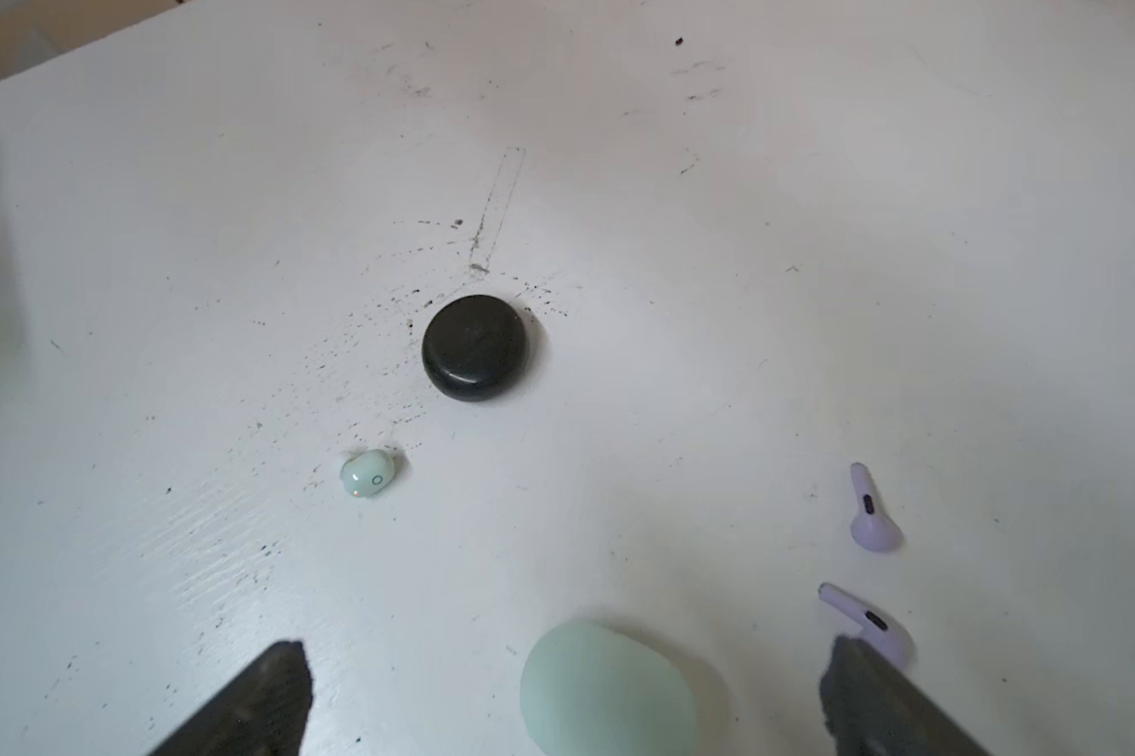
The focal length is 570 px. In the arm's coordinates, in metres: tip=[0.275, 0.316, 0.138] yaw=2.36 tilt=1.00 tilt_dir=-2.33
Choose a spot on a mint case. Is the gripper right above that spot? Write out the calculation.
Mint case: pixel (604, 705)
Going straight down, the gripper lands at: (577, 689)
Offset right in the picture ≈ 0.010 m
Offset up in the picture ≈ -0.004 m
Picture right, in the arm's axes = (cos(yaw), sin(yaw)) = (cos(2.36), sin(2.36)) = (-0.710, 0.704)
Picture up, in the arm's axes = (-sin(yaw), cos(yaw)) = (-0.704, -0.710)
Move = offset right × picture right + offset up × picture up = 0.010 × (-0.710, 0.704) + (-0.004) × (-0.704, -0.710) = (-0.004, 0.010) m
Target = tip + move = (0.275, 0.316) + (-0.004, 0.010) = (0.271, 0.326) m
Distance to move = √((-0.004)² + 0.010²) = 0.011 m
Lined up (within 0.02 m)? 0.011 < 0.02, so yes
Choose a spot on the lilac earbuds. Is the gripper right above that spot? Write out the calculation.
Lilac earbuds: pixel (876, 514)
Going straight down, the gripper lands at: (577, 689)
Offset right in the picture ≈ 0.115 m
Offset up in the picture ≈ 0.053 m
Picture right, in the arm's axes = (cos(yaw), sin(yaw)) = (cos(2.36), sin(2.36)) = (-0.710, 0.704)
Picture up, in the arm's axes = (-sin(yaw), cos(yaw)) = (-0.704, -0.710)
Move = offset right × picture right + offset up × picture up = 0.115 × (-0.710, 0.704) + 0.053 × (-0.704, -0.710) = (-0.119, 0.043) m
Target = tip + move = (0.275, 0.316) + (-0.119, 0.043) = (0.156, 0.359) m
Distance to move = √((-0.119)² + 0.043²) = 0.127 m
Lined up (within 0.02 m)? 0.127 ≥ 0.02, so no
